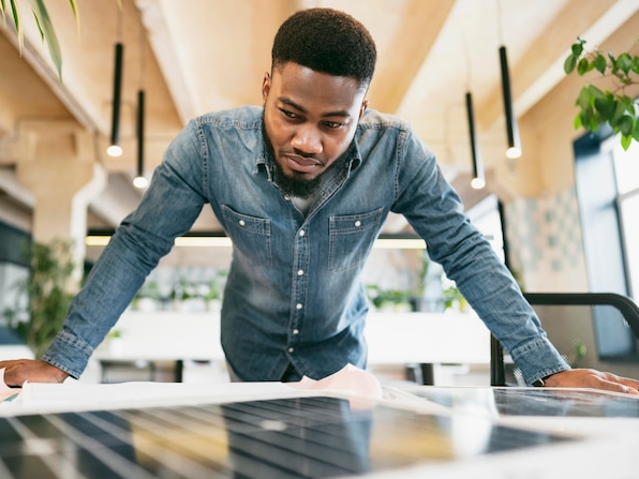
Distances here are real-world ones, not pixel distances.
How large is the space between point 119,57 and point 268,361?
292cm

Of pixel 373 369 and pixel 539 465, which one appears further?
pixel 373 369

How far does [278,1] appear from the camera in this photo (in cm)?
408

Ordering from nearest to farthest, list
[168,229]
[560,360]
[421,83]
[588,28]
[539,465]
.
[539,465], [560,360], [168,229], [588,28], [421,83]

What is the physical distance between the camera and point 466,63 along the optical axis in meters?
5.01

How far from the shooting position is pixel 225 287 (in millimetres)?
1353

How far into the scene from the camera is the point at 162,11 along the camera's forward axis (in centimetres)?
378

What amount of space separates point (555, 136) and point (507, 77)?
2.36 m

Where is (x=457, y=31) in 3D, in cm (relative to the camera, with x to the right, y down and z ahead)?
(104, -156, 434)

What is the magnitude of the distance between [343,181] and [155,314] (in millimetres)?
3518

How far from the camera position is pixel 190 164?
114 centimetres

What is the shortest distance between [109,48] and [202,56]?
2.46ft

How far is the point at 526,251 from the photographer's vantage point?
225 inches

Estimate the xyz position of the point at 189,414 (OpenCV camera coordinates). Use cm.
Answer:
(-9, 13, 42)

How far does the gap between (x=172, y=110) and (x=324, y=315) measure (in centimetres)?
516

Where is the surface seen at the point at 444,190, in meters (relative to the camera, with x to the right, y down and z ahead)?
(0.25, -0.10, 1.16)

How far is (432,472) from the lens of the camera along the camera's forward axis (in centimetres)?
23

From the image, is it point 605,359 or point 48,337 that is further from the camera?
point 48,337

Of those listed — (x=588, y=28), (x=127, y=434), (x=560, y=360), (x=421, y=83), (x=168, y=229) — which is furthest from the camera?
(x=421, y=83)

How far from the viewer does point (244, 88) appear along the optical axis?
5.40 m

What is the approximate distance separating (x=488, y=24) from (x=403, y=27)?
2.12ft

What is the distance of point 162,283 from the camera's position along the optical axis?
1198 cm

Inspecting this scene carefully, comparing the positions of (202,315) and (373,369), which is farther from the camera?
(373,369)
